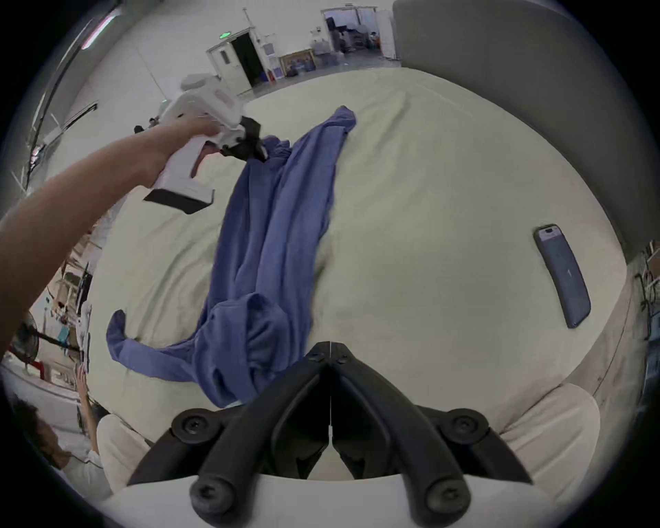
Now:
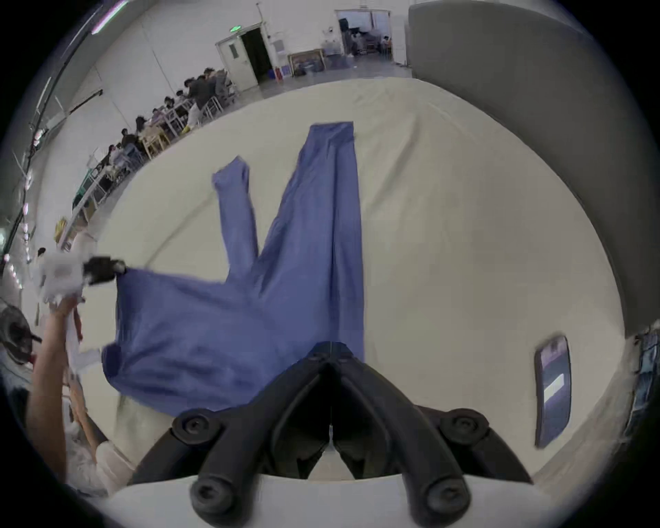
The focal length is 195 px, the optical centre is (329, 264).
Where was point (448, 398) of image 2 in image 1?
[467, 254]
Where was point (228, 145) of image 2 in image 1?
hidden
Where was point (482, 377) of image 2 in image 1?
[490, 240]
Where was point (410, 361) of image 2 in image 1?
[427, 225]
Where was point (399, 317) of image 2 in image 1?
[410, 198]
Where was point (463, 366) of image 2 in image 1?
[471, 230]
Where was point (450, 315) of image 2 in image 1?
[449, 197]
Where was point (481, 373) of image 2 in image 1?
[488, 236]
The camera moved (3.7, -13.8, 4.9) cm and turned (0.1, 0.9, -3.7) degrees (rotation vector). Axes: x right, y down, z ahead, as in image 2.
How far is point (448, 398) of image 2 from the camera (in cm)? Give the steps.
In image 1: (467, 254)
Lens distortion: too large to triangulate
Depth ~ 14.5 cm
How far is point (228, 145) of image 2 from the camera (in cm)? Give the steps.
In image 1: hidden, so can't triangulate
Depth ~ 49.7 cm
